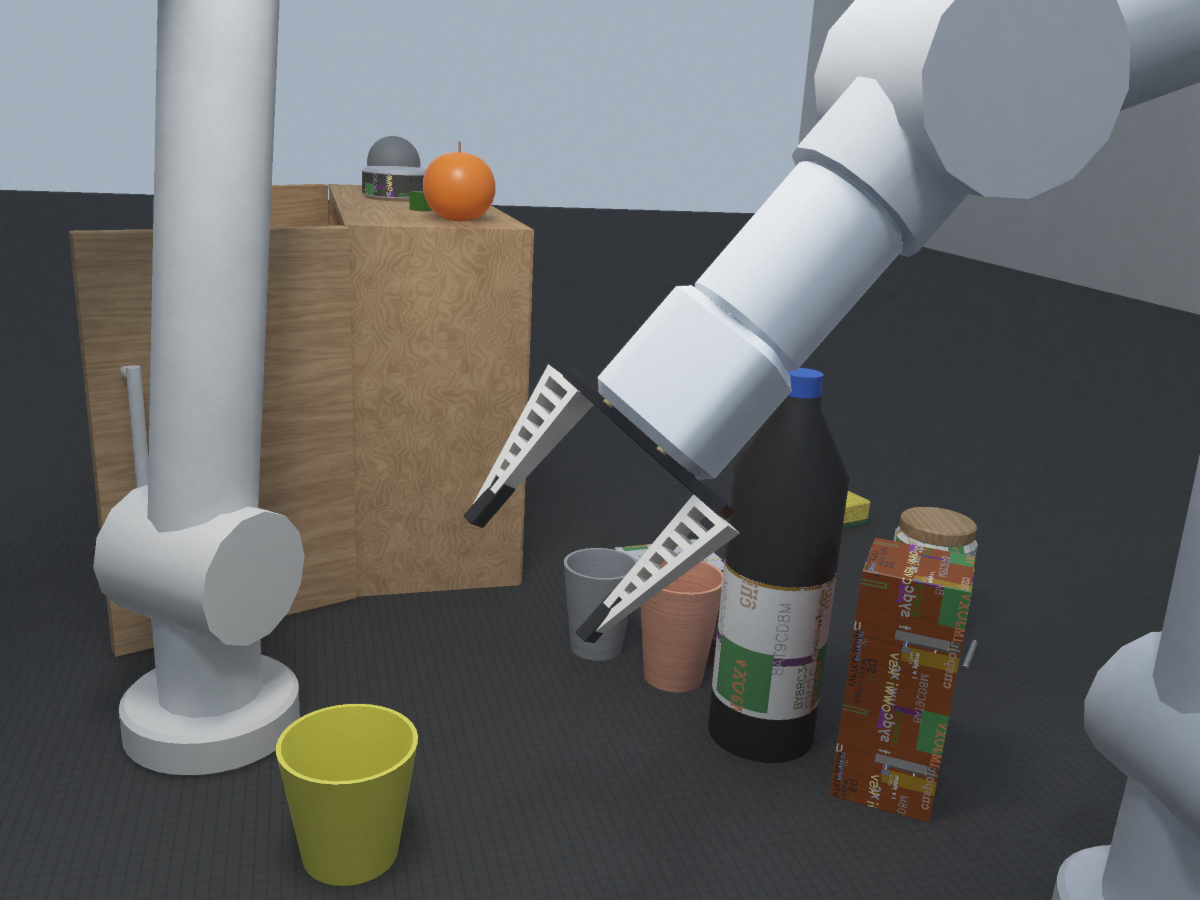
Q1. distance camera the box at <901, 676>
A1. 74.4cm

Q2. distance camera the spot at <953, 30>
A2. 39.8cm

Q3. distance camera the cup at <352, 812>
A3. 64.7cm

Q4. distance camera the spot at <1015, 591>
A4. 116.6cm

